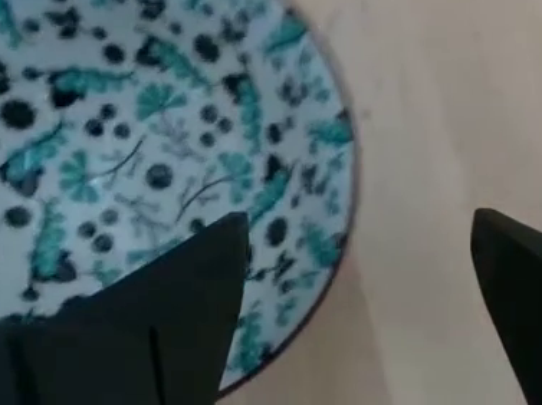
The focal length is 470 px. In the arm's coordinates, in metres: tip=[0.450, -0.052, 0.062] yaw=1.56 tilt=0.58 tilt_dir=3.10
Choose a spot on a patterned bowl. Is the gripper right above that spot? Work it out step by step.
Patterned bowl: pixel (105, 105)
Spot straight below the gripper: (354, 229)
Error right in the picture ≈ -0.079 m
Error up in the picture ≈ 0.043 m
Picture right, in the arm's axes = (cos(yaw), sin(yaw)) = (cos(1.56), sin(1.56)) = (0.011, 1.000)
Picture up, in the arm's axes = (-sin(yaw), cos(yaw)) = (-1.000, 0.011)
Move = error right × picture right + error up × picture up = -0.079 × (0.011, 1.000) + 0.043 × (-1.000, 0.011) = (-0.044, -0.079) m
New position = tip + move = (0.450, -0.052) + (-0.044, -0.079) = (0.406, -0.131) m
Length of the move = √((-0.044)² + (-0.079)²) = 0.090 m
Lined up (within 0.02 m)? 0.090 ≥ 0.02, so no
